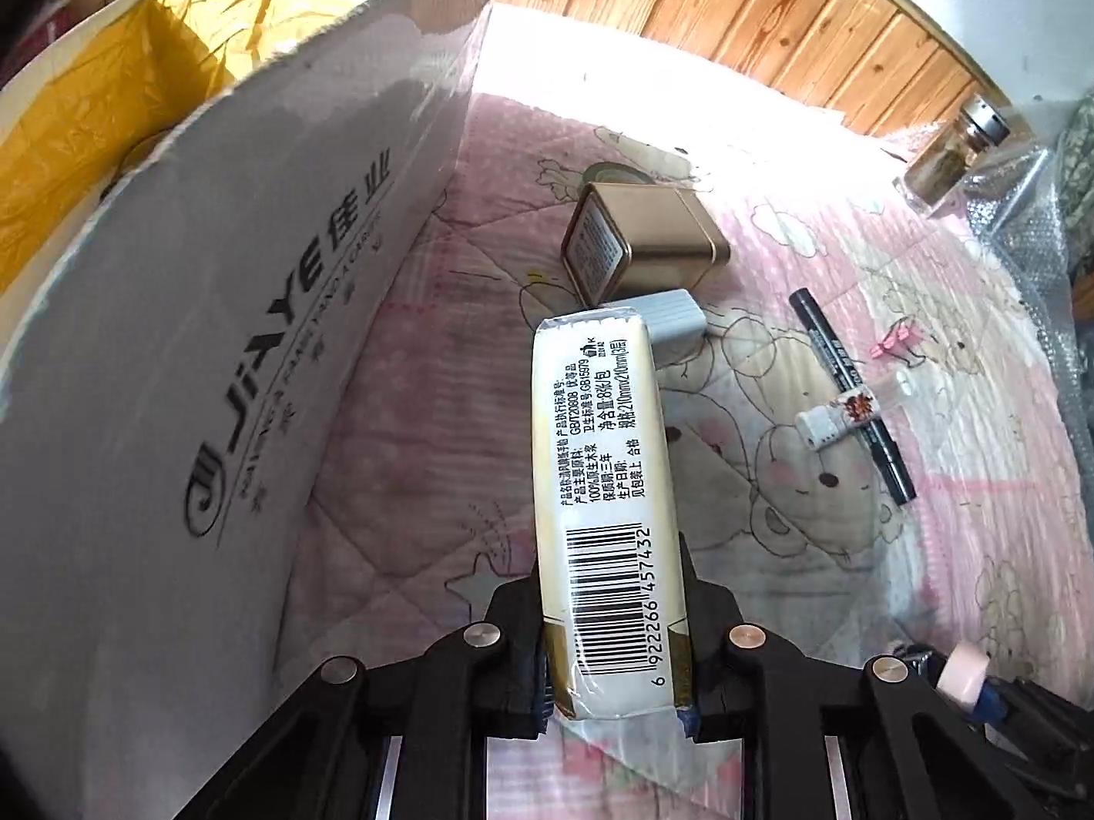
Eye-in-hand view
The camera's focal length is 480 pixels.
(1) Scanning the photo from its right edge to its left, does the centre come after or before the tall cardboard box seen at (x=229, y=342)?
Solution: Before.
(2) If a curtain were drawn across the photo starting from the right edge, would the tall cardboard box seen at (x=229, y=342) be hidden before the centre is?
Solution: No.
